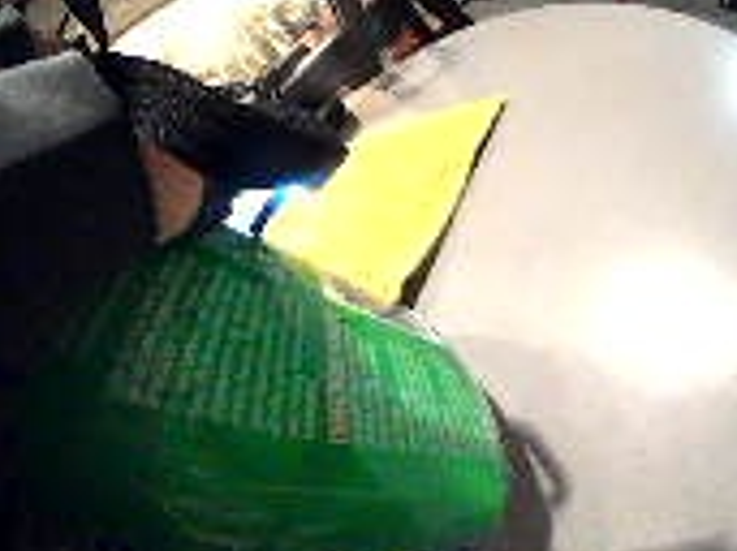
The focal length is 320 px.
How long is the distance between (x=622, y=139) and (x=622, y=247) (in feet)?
0.206

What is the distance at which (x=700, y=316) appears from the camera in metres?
0.067

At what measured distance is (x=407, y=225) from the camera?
18.9cm

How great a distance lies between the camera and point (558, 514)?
7.6 cm

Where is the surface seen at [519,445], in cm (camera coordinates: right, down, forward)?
(5.1, 6.1, 9.7)

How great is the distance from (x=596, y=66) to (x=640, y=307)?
0.538 feet

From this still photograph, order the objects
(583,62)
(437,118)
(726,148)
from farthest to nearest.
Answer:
(437,118) > (583,62) > (726,148)

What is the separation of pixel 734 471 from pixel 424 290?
152mm

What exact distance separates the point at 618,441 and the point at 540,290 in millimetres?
66

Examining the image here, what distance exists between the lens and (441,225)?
0.167 m

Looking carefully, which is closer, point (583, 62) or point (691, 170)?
point (691, 170)

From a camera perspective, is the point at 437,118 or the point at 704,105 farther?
the point at 437,118

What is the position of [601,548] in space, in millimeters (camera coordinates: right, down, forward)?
(65, 86, 60)

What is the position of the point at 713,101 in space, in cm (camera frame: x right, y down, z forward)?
(14.8, -9.4, 8.5)

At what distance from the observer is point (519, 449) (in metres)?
0.096

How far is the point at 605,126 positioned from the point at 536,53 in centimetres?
11.8

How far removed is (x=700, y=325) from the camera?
0.066 metres

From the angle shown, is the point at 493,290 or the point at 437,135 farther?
the point at 437,135

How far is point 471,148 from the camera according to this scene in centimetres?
18.0

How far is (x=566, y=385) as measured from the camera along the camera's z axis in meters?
0.094

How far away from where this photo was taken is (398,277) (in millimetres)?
172

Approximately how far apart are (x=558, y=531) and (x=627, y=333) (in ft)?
0.242

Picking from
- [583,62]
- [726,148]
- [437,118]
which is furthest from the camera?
[437,118]
